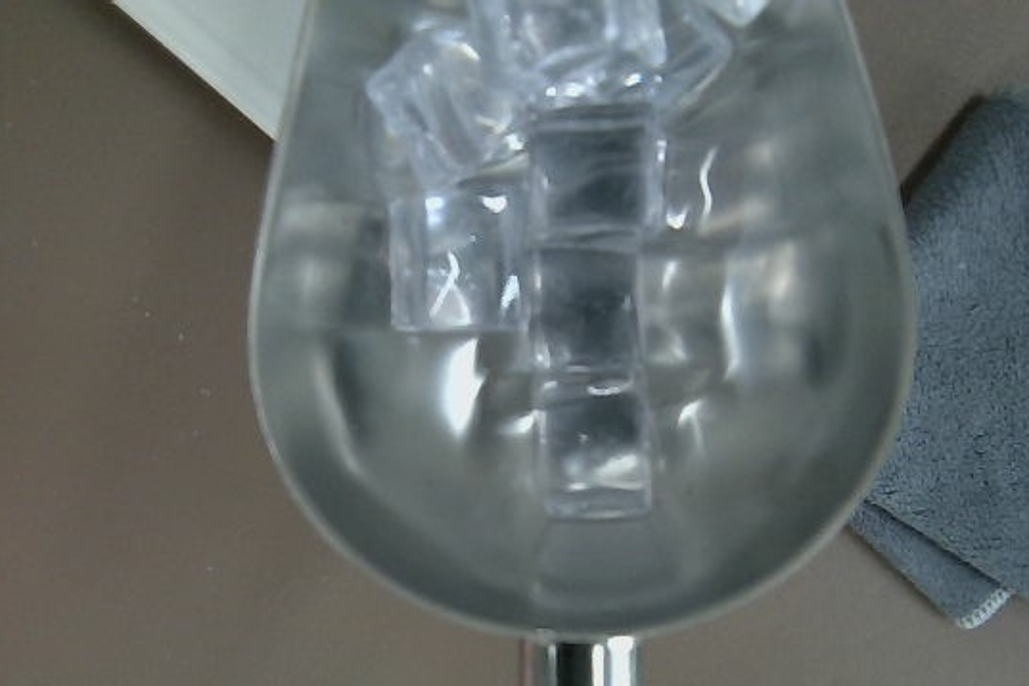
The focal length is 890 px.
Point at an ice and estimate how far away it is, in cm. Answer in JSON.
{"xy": [445, 106], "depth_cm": 10.7}
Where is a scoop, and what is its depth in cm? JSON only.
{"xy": [773, 286], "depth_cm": 13.2}
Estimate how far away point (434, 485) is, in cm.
10.4
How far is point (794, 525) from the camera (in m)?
0.147
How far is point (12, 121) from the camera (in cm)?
27.0
